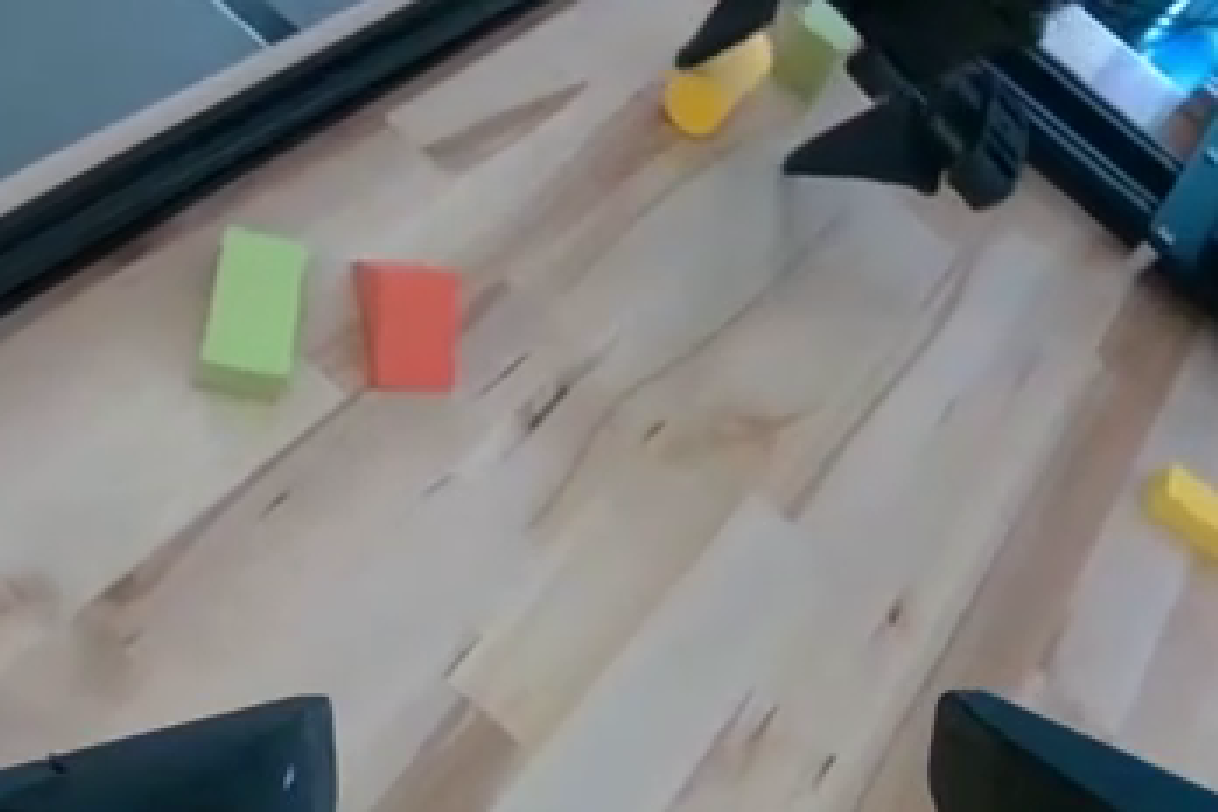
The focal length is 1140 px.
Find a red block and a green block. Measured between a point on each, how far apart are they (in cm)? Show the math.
Red block: pixel (411, 295), depth ≈ 41.6 cm
Green block: pixel (250, 351), depth ≈ 38.3 cm
Difference in the image plane ≈ 5.7 cm
Depth difference = 41.6 - 38.3 = 3.3 cm
Straight-line distance = sqrt(difference in the image plane^2 + depth difference^2) = sqrt(5.7^2 + 3.3^2) = 6.6 cm
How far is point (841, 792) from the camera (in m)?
0.40
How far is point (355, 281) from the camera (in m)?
0.43
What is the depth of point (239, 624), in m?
0.35
